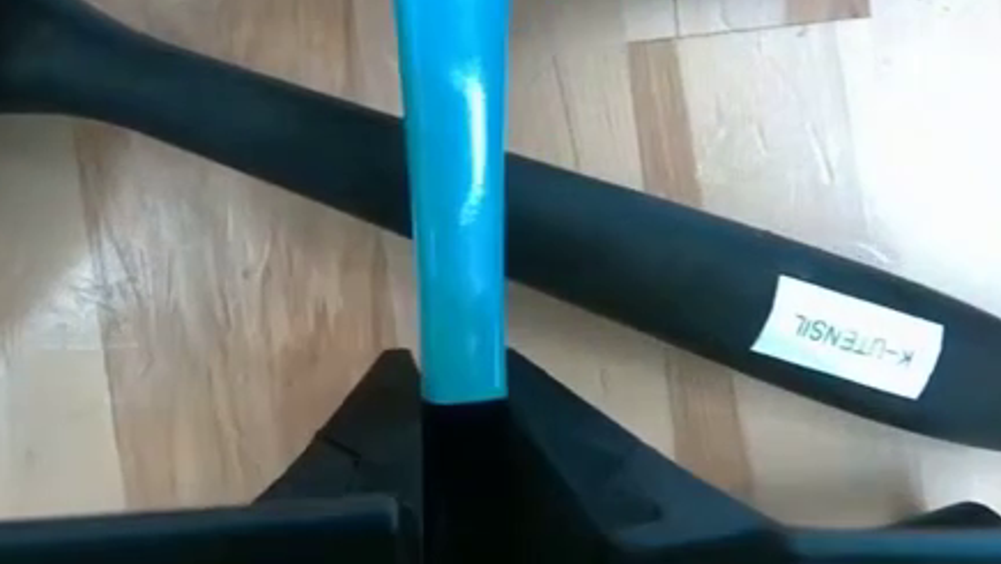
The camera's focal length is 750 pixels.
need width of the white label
0.5 inches.
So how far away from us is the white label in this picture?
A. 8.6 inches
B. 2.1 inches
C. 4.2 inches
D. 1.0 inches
C
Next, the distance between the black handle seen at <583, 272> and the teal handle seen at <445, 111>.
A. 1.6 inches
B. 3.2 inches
A
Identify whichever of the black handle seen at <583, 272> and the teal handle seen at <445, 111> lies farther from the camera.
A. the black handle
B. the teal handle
A
